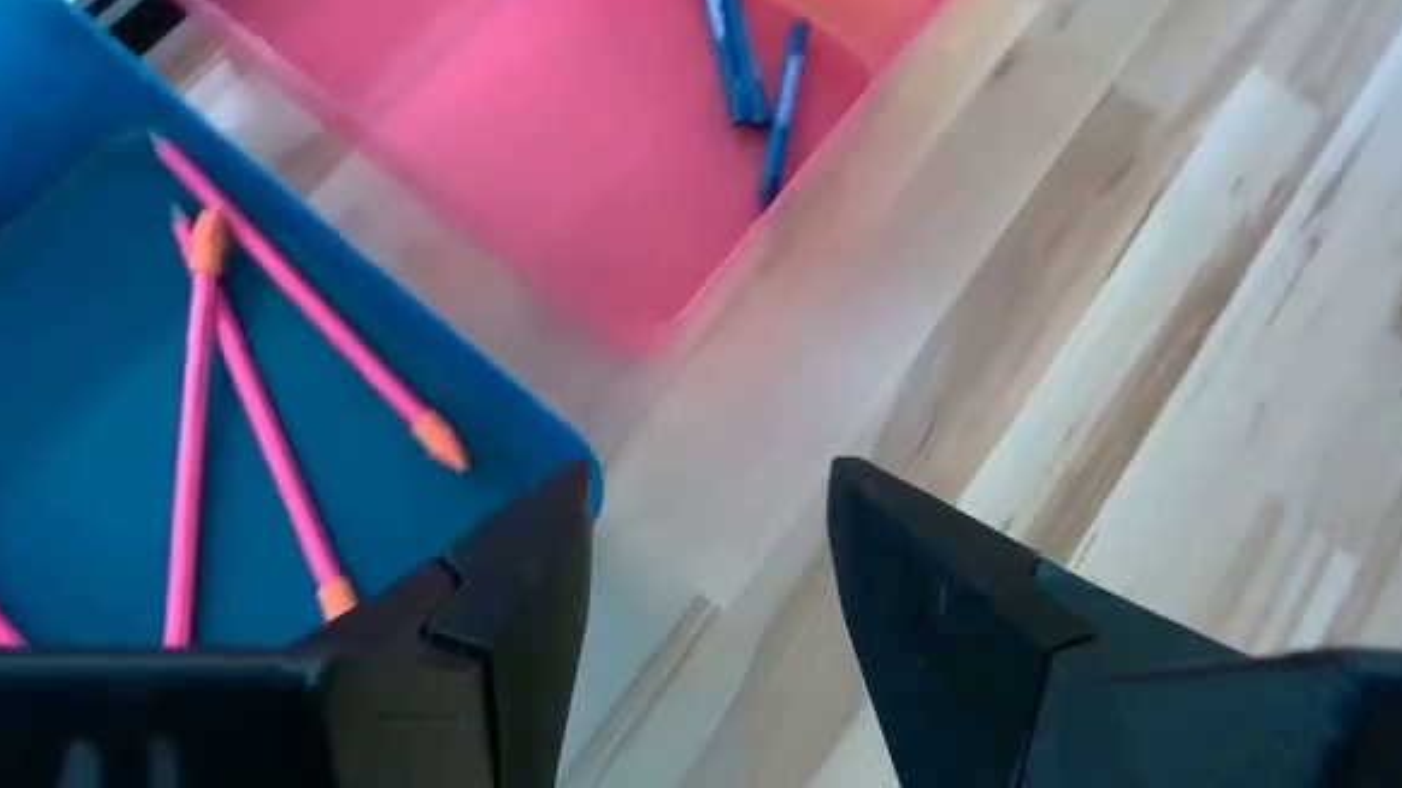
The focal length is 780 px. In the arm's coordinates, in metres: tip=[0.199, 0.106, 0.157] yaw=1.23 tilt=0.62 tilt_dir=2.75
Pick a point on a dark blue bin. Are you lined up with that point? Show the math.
Dark blue bin: pixel (20, 439)
Going straight down, the gripper lands at: (665, 545)
Offset right in the image: about -0.230 m
Offset up in the image: about 0.035 m
Image right, in the arm's axes = (cos(yaw), sin(yaw)) = (cos(1.23), sin(1.23)) = (0.334, 0.942)
Image up, in the arm's axes = (-sin(yaw), cos(yaw)) = (-0.942, 0.334)
Move = offset right * image right + offset up * image up = -0.230 * (0.334, 0.942) + 0.035 * (-0.942, 0.334) = (-0.110, -0.205) m
New position = tip + move = (0.199, 0.106) + (-0.110, -0.205) = (0.089, -0.099) m
Distance to move = sqrt((-0.110)^2 + (-0.205)^2) = 0.233 m
Lined up (within 0.02 m)? 0.233 >= 0.02, so no
